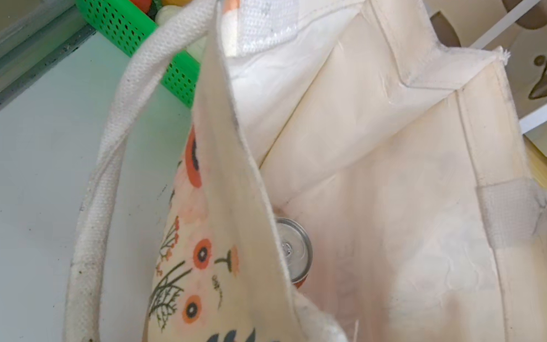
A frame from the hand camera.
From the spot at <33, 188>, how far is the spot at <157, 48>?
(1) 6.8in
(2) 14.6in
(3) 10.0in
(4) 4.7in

(3)

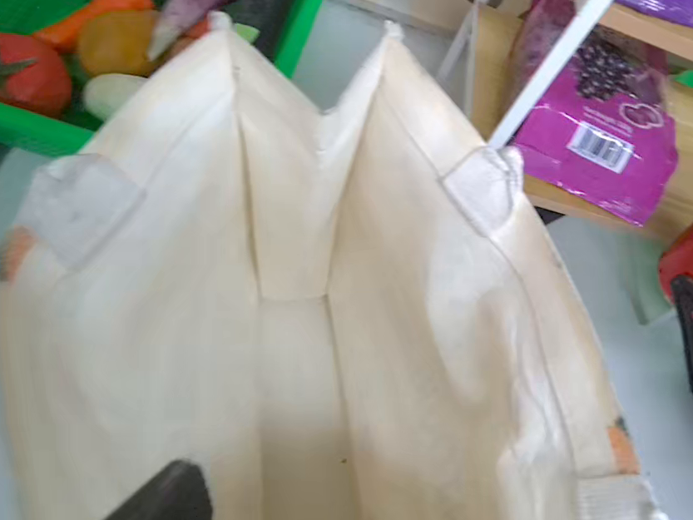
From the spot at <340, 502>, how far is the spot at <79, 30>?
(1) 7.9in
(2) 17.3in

(2)

